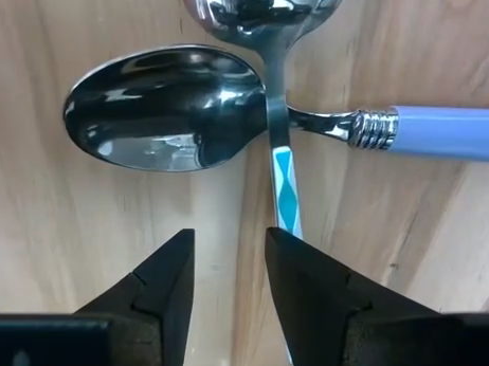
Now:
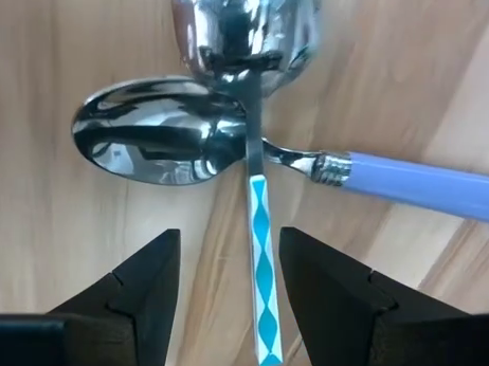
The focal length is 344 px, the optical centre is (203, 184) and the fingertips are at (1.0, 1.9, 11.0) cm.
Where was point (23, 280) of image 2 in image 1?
[62, 285]
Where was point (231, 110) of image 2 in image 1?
[245, 77]
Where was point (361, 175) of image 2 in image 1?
[409, 132]
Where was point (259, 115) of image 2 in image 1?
[282, 75]
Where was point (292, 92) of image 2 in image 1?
[321, 40]
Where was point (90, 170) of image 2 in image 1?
[104, 164]
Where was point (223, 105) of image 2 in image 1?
[235, 71]
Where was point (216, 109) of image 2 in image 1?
[227, 77]
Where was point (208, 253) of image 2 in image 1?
[246, 244]
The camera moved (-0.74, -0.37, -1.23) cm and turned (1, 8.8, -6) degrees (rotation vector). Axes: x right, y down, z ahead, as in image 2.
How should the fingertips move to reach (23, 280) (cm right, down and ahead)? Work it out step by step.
Same point in image 1: (62, 285)
Lens distortion: small
With the camera's turn undone = (62, 285) rotated by (-1, -8.8, 6) degrees = (-17, 281)
Shift in x = -17 - 23 = -40 px
Pixels from centre = -17 - 203 = -220 px
Depth = (focal length * move right - pixels from centre * move ahead) / shift = (344 * (-0.74) - (-220) * (-1.23)) / (-40) = (-254.56 - 270.6) / (-40) = -525.16 / (-40) = 13.1 cm
Right of the camera = (x - centre x) * depth / focal length = (23 - 203) * 13.1 / 344 = -6.9 cm
Down from the camera = (y - centre y) * depth / focal length = (280 - 184) * 13.1 / 344 = 3.7 cm
From the fingertips = (right, down, depth) - fingertips = (-6.9, 3.7, 13.1) - (1.0, 1.9, 11.0) = (-7.9, 1.8, 2.1) cm
Between the fingers? no
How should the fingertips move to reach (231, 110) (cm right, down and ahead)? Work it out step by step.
Same point in image 1: (245, 77)
Lens distortion: small
With the camera's turn undone = (245, 77) rotated by (-1, -8.8, 6) degrees = (202, 87)
Shift in x = 202 - 231 = -29 px
Pixels from centre = 202 - 203 = -1 px
Depth = (focal length * move right - pixels from centre * move ahead) / shift = (344 * (-0.74) - (-1) * (-1.23)) / (-29) = (-254.56 - 1.23) / (-29) = -255.79 / (-29) = 8.8 cm
Right of the camera = (x - centre x) * depth / focal length = (231 - 203) * 8.8 / 344 = 0.7 cm
Down from the camera = (y - centre y) * depth / focal length = (110 - 184) * 8.8 / 344 = -1.9 cm
From the fingertips = (right, down, depth) - fingertips = (0.7, -1.9, 8.8) - (1.0, 1.9, 11.0) = (-0.3, -3.8, -2.2) cm
Between the fingers? no
